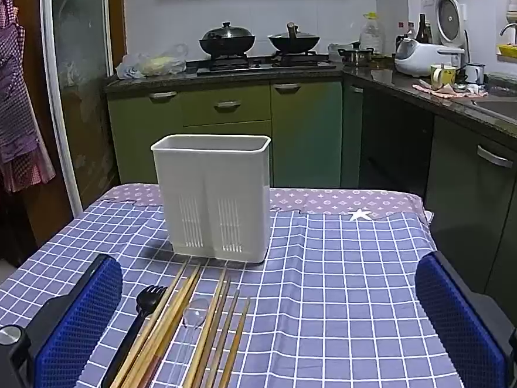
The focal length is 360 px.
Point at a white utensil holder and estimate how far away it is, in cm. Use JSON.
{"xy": [213, 181], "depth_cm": 42.9}
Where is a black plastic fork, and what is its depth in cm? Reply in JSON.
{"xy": [151, 294], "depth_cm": 39.8}
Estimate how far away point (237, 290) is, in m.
0.410
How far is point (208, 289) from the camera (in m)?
0.415
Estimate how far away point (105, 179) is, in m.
1.748
